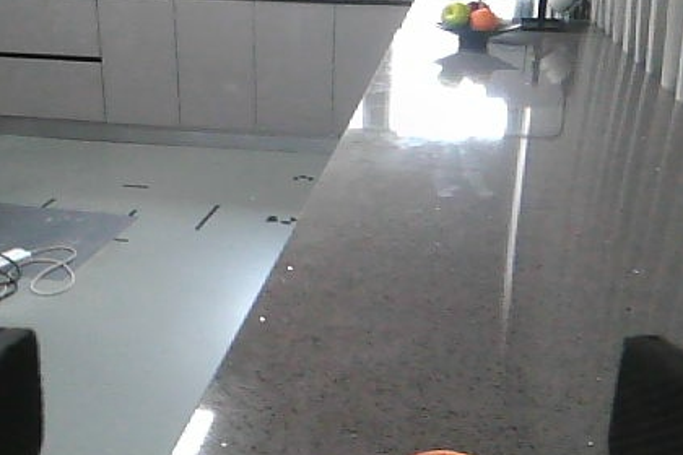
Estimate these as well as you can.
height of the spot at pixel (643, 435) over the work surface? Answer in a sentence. Relative to the work surface, the height of the spot at pixel (643, 435) is 30.8 cm.
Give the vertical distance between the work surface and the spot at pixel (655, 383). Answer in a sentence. Relative to the work surface, the height of the spot at pixel (655, 383) is 31.7 cm.
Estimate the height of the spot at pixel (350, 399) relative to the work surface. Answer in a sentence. Relative to the work surface, the height of the spot at pixel (350, 399) is 0.0 cm.
